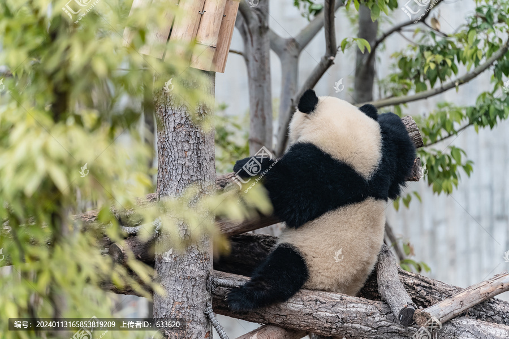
Prompt: Can you tell whether the giant panda is broader than 1 m? Answer yes or no.
Response: No.

Prompt: What's the straight distance from the giant panda at (x=328, y=199) over to the wooden log at (x=263, y=219) (m)? Answer in a sentence.
Response: The real-world distance between the giant panda at (x=328, y=199) and the wooden log at (x=263, y=219) is approximately 0.38 m.

Prompt: How far off is the giant panda from whoever took this picture (m)? Answer in a sentence.
Response: The giant panda is at a depth of 2.84 m.

